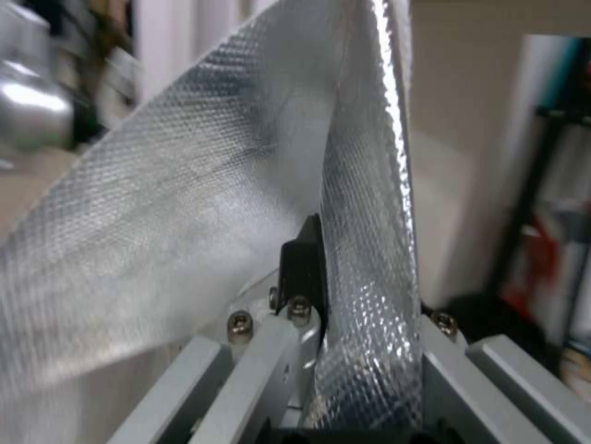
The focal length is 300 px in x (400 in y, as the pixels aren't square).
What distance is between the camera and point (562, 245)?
754mm

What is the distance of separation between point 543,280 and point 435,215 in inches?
12.41

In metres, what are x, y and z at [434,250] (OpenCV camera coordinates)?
(0.425, 0.061, 0.922)

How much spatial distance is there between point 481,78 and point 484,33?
83 millimetres

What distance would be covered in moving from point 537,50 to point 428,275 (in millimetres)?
525

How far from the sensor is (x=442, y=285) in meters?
0.94

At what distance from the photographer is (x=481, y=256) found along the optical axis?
97.4 cm

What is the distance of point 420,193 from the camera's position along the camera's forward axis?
0.96 meters

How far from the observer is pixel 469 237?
90.6 cm

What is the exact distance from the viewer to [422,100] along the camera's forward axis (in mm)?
935

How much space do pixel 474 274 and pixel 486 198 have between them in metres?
0.23

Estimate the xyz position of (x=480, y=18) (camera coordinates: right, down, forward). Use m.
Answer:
(0.475, -0.402, 0.767)

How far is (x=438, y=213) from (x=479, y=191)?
0.12 metres

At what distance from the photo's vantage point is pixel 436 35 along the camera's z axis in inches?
34.59

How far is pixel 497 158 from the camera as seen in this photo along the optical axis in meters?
0.83

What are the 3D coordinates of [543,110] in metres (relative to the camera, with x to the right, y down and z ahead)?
(0.649, -0.226, 0.779)

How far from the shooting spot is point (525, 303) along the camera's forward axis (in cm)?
94.2

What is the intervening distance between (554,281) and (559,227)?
0.11 metres
